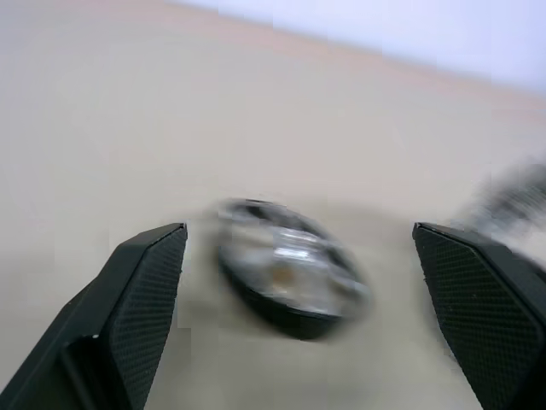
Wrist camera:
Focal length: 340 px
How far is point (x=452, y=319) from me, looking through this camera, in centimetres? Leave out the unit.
8.1
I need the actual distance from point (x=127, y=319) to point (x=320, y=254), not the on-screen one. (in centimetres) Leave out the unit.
10.6
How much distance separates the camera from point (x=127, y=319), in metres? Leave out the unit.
0.062
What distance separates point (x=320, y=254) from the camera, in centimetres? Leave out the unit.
15.7
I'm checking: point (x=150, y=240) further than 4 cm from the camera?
Yes
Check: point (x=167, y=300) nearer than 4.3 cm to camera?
No
